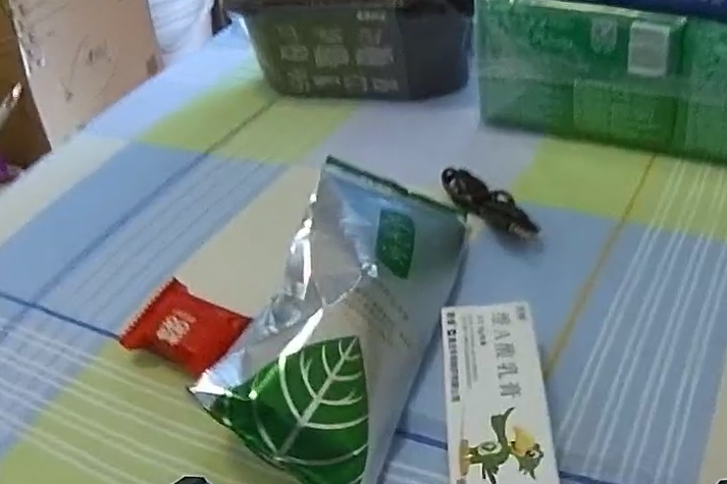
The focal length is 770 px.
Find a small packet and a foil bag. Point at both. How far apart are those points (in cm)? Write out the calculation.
Small packet: pixel (185, 328), depth ≈ 33.9 cm
Foil bag: pixel (325, 354), depth ≈ 29.6 cm
Gap in the image plane ≈ 7.5 cm
Depth gap = 33.9 − 29.6 = 4.3 cm
Straight-line distance = √(gap in the image plane² + depth gap²) = √(7.5² + 4.3²) = 8.6 cm
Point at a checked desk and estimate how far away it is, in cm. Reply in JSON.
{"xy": [667, 313], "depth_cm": 36.2}
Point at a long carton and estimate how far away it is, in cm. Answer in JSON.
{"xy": [506, 430], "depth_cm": 27.9}
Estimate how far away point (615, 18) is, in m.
0.424
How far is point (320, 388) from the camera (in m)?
0.291
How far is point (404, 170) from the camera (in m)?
0.472
